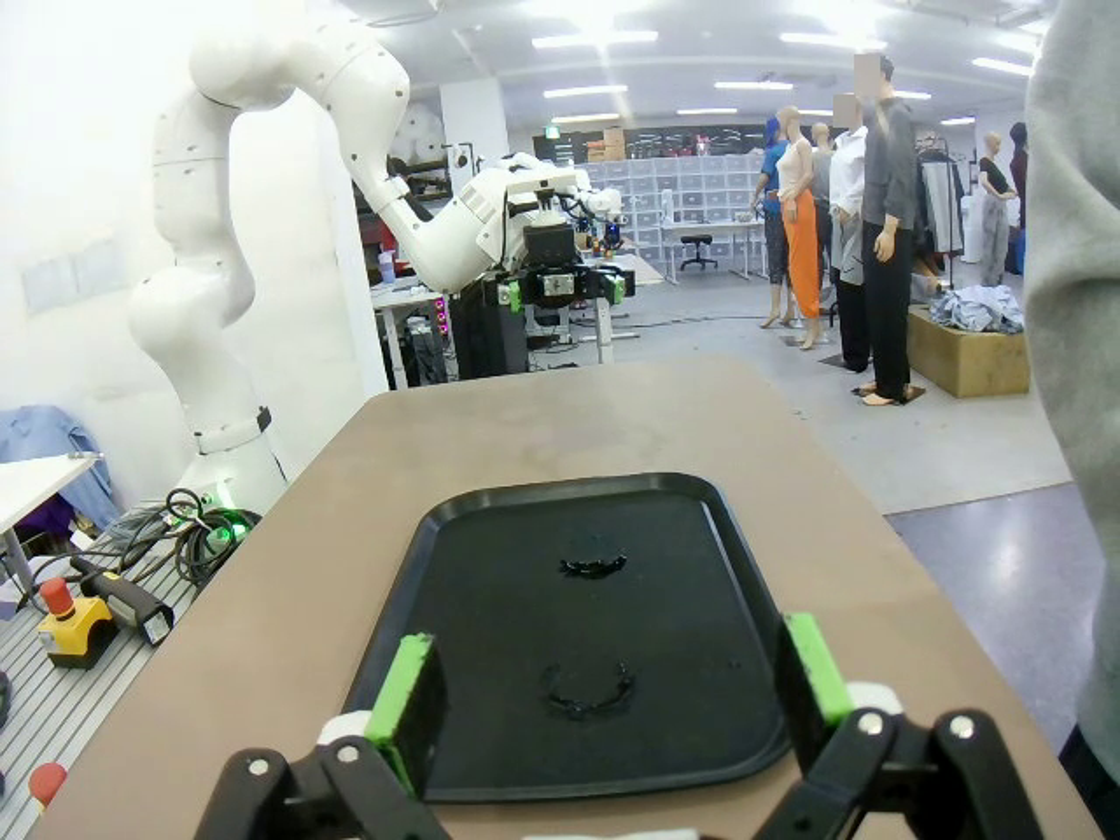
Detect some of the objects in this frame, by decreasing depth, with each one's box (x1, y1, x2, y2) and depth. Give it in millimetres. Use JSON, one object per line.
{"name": "white desk", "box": [662, 220, 765, 284], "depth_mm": 5720}
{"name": "mannequin", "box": [980, 133, 1017, 287], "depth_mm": 4282}
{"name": "mannequin", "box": [751, 117, 794, 329], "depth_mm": 4197}
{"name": "blue cloth", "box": [761, 140, 789, 214], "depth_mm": 4076}
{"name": "mannequin", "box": [810, 122, 833, 278], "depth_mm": 3813}
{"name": "mannequin", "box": [777, 107, 821, 350], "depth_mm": 3714}
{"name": "mannequin", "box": [830, 108, 872, 373], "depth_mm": 3191}
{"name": "blue cloth", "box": [931, 285, 1024, 334], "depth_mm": 3079}
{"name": "cardboard box", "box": [908, 306, 1031, 397], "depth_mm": 2956}
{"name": "white desk", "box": [371, 284, 443, 390], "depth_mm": 2811}
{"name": "mannequin", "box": [856, 56, 919, 408], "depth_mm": 2664}
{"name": "blue cloth", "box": [0, 406, 121, 530], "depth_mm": 1744}
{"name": "black curved plastic part", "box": [560, 555, 626, 579], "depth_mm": 466}
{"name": "black tray", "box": [345, 474, 789, 802], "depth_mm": 397}

